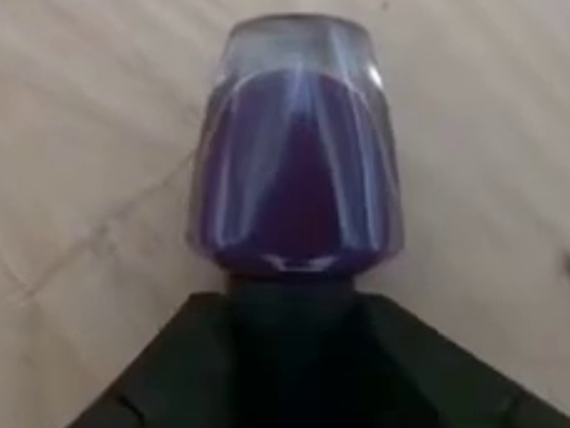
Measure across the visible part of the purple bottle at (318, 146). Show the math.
Physical size: about 2.2 cm
Endpoints: (197, 146), (394, 146)
Size in the image = 394 - 197 = 197 px
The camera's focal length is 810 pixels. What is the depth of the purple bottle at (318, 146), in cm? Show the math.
Depth = focal length * physical size / size in the image = 810 * 2.2 / 197 = 9.0 cm
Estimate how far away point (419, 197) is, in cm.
9.2
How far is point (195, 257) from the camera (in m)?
0.098
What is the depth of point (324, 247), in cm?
8.8
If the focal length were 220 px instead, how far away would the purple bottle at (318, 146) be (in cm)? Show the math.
Depth = focal length * physical size / size in the image = 220 * 2.2 / 197 = 2.5 cm
